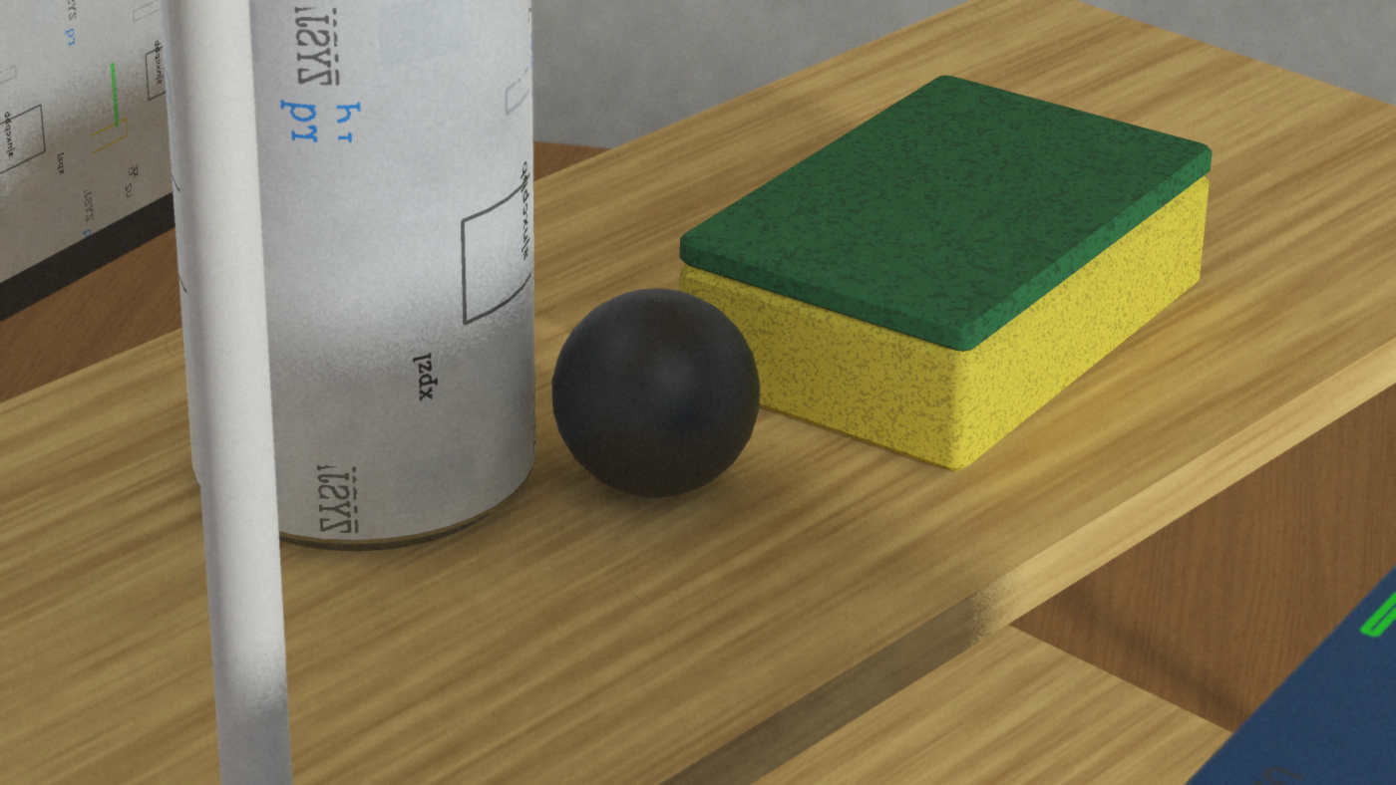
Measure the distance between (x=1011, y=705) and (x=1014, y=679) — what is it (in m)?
0.01

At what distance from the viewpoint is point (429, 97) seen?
21.71 inches

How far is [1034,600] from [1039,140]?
0.405ft

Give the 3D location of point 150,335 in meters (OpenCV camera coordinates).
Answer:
(-0.193, -0.020, 1.123)

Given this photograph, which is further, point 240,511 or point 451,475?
point 451,475

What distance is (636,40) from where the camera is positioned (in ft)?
9.41

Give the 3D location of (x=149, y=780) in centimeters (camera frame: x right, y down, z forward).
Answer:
(-9.1, 6.4, 53.0)

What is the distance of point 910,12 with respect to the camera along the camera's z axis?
2.87m

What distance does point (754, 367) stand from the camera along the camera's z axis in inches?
23.78

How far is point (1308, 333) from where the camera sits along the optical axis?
26.70 inches

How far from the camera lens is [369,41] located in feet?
1.78

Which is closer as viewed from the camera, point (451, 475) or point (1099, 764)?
point (451, 475)

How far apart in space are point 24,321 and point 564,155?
238mm

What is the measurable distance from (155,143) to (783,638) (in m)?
0.35

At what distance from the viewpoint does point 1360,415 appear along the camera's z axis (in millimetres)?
1085

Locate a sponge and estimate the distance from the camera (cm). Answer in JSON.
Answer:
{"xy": [952, 264], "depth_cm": 63.0}

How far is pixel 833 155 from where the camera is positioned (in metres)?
0.67

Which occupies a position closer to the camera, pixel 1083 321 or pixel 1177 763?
pixel 1083 321
